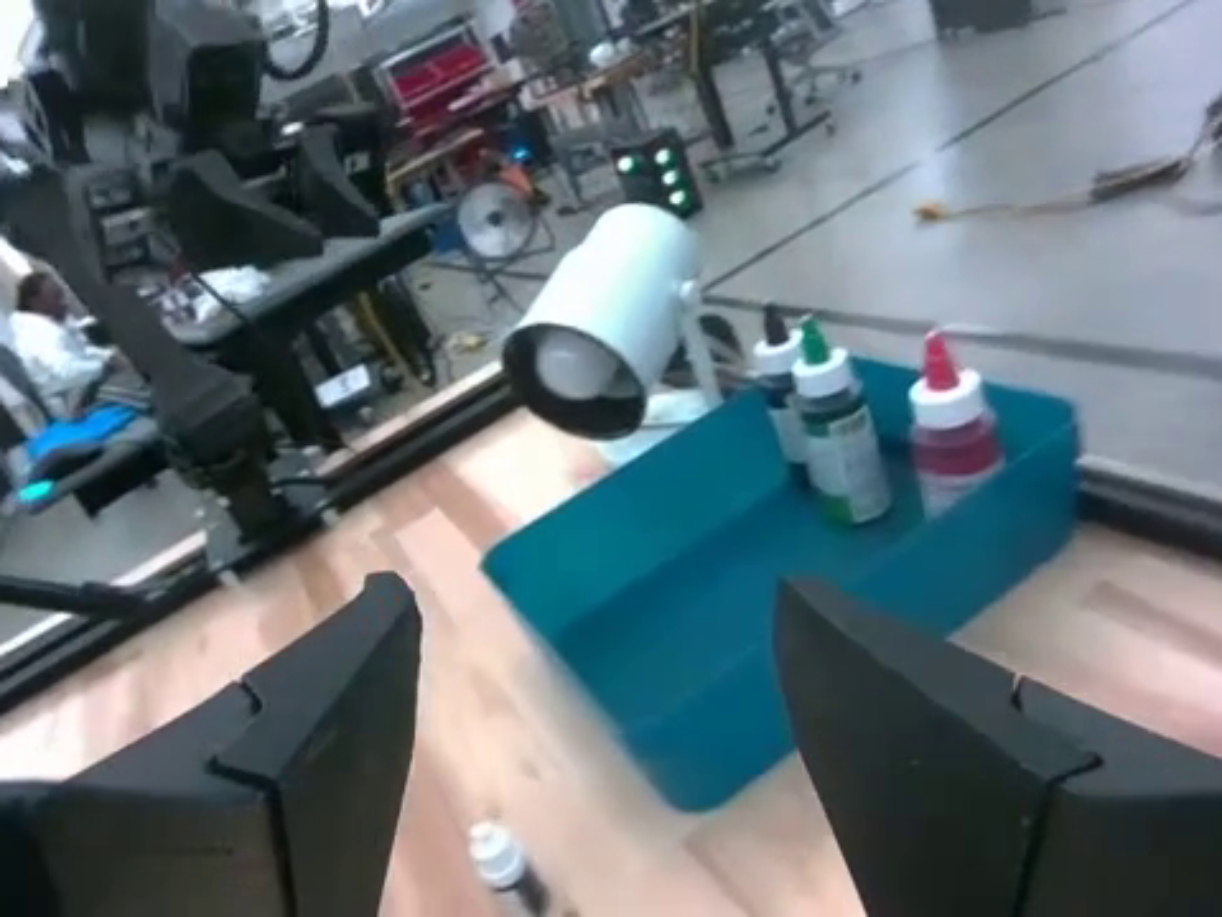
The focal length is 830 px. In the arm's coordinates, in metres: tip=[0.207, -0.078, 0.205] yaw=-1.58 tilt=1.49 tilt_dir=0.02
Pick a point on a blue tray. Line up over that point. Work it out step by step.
Blue tray: at (637, 574)
Spot straight below the gripper: below the image
Offset right in the image: about -0.020 m
Offset up in the image: about 0.335 m
Image right, in the arm's axes = (cos(yaw), sin(yaw)) = (cos(-1.58), sin(-1.58)) = (-0.009, -1.000)
Image up, in the arm's axes = (-sin(yaw), cos(yaw)) = (1.000, -0.009)
Move = offset right * image right + offset up * image up = -0.020 * (-0.009, -1.000) + 0.335 * (1.000, -0.009) = (0.335, 0.017) m
Goal = tip + move = (0.207, -0.078) + (0.335, 0.017) = (0.542, -0.061) m
Distance to move = sqrt(0.335^2 + 0.017^2) = 0.335 m
Lined up already (within 0.02 m)? 0.335 >= 0.02, so no
